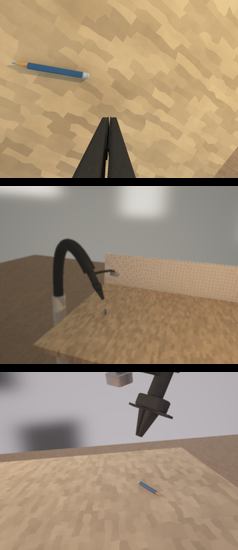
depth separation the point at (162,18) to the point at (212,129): 7.6 centimetres
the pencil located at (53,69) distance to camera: 22.1 centimetres
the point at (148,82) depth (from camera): 26.5 centimetres
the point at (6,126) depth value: 23.5 centimetres
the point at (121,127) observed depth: 27.6 centimetres
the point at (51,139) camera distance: 25.5 centimetres
